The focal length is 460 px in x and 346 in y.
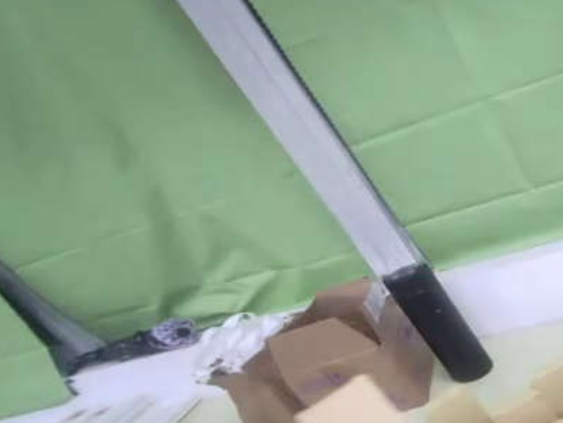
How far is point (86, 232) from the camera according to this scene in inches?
42.90

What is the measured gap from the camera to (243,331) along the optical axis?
29.53 inches

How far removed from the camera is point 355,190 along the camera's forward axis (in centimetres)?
74.4

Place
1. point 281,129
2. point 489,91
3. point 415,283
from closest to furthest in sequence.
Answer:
point 415,283 → point 489,91 → point 281,129

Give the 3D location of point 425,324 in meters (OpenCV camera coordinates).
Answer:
(0.172, 0.194, 0.570)

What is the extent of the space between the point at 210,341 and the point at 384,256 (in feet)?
1.002

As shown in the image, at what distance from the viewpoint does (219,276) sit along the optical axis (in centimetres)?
102.2

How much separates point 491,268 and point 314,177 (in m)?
0.332

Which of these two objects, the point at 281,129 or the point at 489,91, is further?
the point at 281,129

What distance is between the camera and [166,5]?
0.779 metres

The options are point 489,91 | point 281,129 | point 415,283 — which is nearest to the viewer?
point 415,283

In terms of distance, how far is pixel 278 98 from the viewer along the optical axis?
741 mm

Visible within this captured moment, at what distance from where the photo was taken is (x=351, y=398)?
0.272 m

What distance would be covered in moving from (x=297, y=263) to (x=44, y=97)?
1.679ft

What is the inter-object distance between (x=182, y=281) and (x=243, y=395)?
17.22 inches

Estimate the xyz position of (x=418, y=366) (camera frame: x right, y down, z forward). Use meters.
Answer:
(0.176, 0.289, 0.611)

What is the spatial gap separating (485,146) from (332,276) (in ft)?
1.411

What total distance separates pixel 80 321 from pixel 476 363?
945 mm

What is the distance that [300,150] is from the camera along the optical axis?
2.491 feet

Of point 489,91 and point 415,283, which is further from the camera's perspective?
point 489,91

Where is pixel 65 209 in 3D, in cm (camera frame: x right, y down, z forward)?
(-36.1, 0.5, 108.2)

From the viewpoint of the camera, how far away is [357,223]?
763 mm
